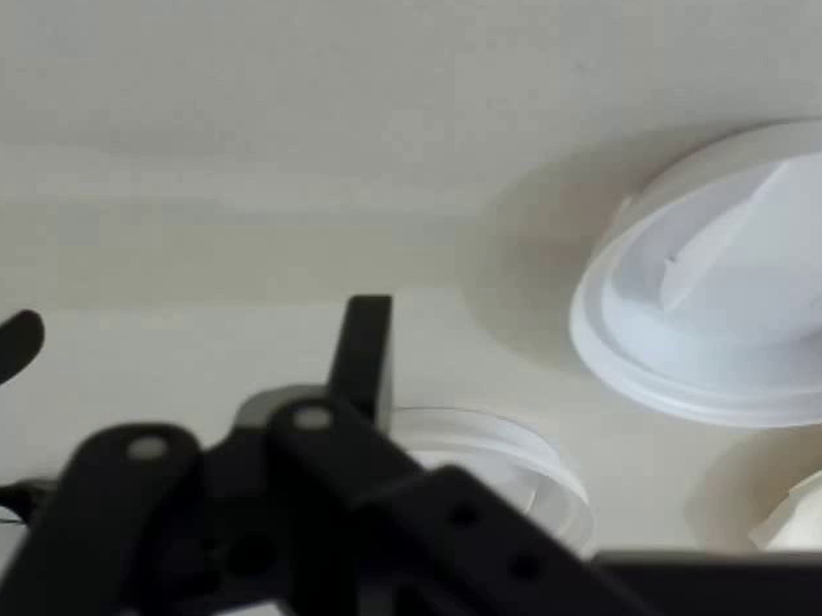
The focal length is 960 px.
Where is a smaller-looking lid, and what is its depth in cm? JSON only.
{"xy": [448, 436], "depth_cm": 26.6}
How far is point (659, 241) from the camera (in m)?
0.211
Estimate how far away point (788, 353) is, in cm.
23.8
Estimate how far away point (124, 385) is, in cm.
27.4
